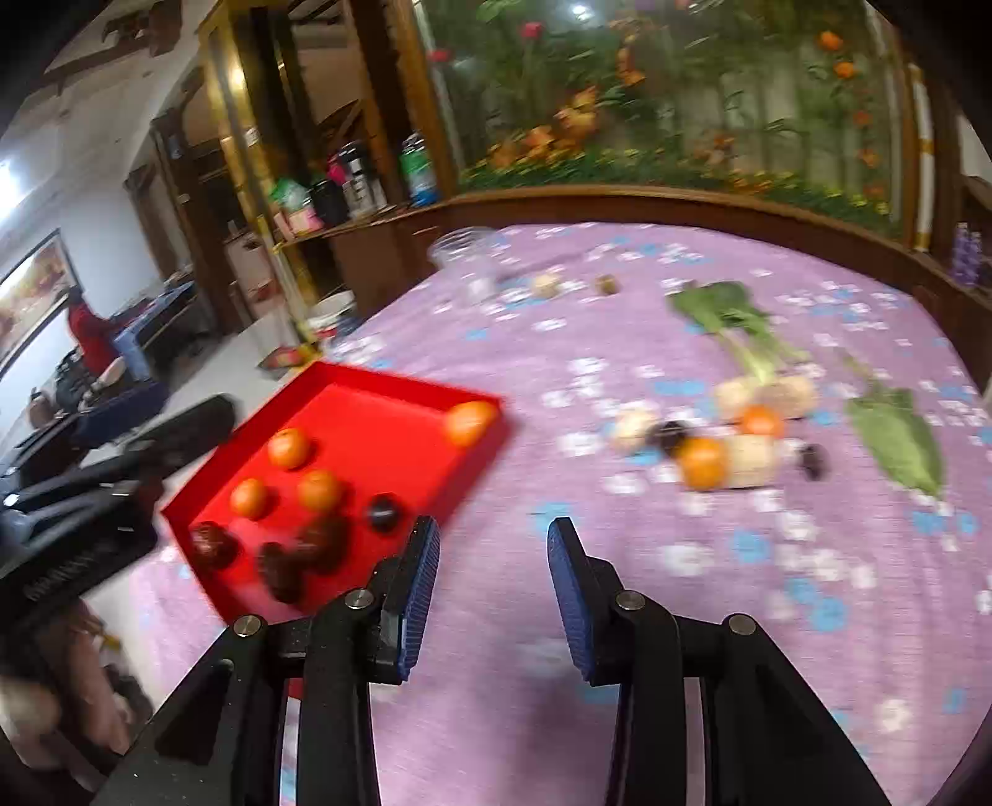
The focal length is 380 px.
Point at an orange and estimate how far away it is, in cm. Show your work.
Location: (466, 421)
Edge pixels: (451, 440), (482, 401)
Size in pixels = √((482 - 451)² + (440 - 401)²) = 50 px
Real size ≈ 3.5 cm
Distance from the camera = focal length · real size / size in pixels = 380 · 3.5 / 50 = 26.6 cm
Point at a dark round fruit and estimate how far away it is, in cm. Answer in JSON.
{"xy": [384, 510], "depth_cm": 22.6}
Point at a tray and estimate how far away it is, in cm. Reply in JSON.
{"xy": [373, 429], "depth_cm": 31.7}
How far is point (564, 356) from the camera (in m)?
0.34
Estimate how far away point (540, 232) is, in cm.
62.6
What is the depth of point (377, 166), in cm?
144.6
